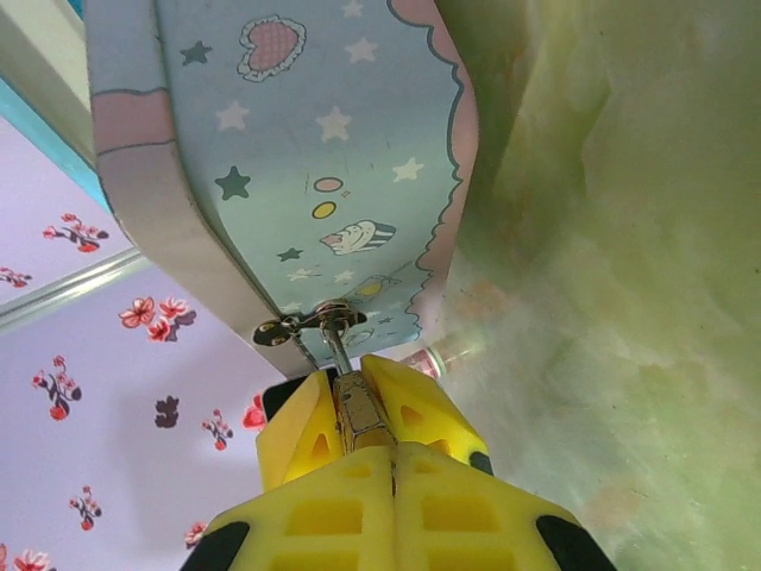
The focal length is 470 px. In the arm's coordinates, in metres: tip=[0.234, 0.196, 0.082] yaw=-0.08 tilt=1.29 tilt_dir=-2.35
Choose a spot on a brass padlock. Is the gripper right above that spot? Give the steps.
Brass padlock: pixel (358, 411)
Spot straight below the gripper: (678, 319)
Gap right in the image: about -0.013 m
Gap up in the image: about -0.009 m
Image right, in the arm's axes = (cos(yaw), sin(yaw)) = (cos(-0.08), sin(-0.08)) = (0.997, -0.080)
Image up, in the arm's axes = (-sin(yaw), cos(yaw)) = (0.080, 0.997)
Move = gap right * image right + gap up * image up = -0.013 * (0.997, -0.080) + (-0.009) * (0.080, 0.997) = (-0.014, -0.008) m
Goal = tip + move = (0.234, 0.196) + (-0.014, -0.008) = (0.220, 0.188) m
Length of the move = sqrt((-0.014)^2 + (-0.008)^2) = 0.016 m
Lined up (within 0.02 m)? 0.016 < 0.02, so yes
